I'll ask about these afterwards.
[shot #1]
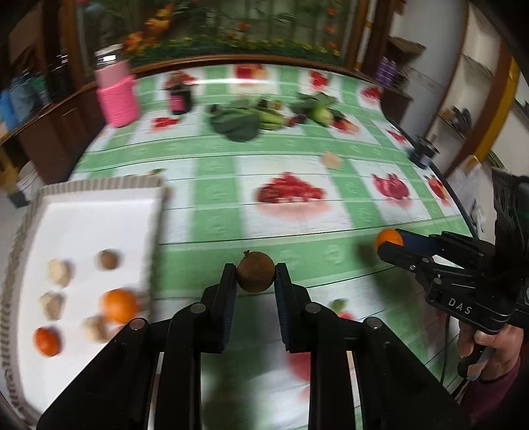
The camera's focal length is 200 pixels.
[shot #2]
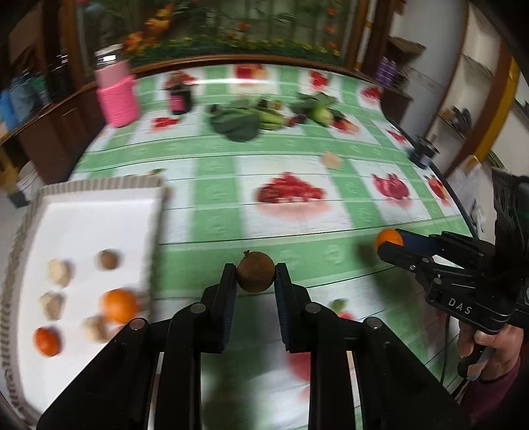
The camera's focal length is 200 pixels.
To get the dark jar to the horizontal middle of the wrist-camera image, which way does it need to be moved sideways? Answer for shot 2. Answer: Right.
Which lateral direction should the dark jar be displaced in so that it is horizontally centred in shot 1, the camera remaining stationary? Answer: Right.
